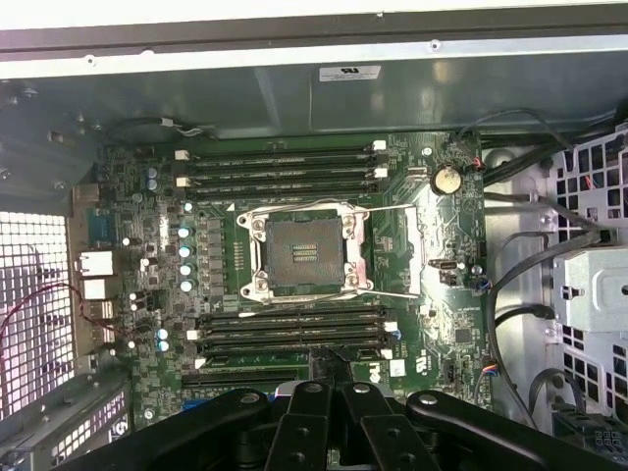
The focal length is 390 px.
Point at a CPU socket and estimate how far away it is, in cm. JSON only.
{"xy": [306, 260], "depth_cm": 30.0}
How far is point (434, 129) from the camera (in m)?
0.30
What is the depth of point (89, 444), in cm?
24.6
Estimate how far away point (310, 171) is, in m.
0.30
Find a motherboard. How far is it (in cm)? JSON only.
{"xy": [265, 252], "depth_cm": 30.0}
